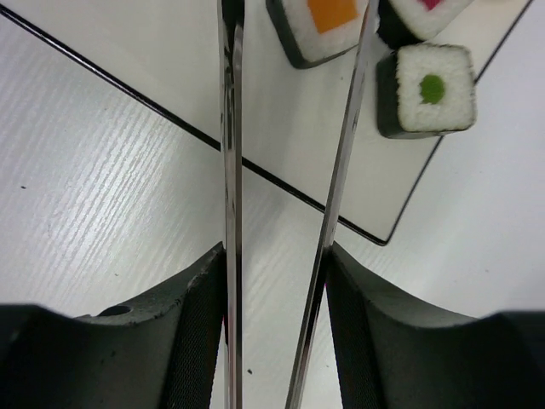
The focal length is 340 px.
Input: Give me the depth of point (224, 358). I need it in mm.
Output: Approx. 197 mm.
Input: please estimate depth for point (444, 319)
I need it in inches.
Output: Approx. 2.4 in.
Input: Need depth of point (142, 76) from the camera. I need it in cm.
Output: Approx. 15.2 cm.
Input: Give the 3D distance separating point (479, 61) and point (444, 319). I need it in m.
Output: Approx. 0.195 m.
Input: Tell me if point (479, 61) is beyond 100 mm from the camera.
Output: Yes.
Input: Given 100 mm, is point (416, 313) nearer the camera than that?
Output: Yes.
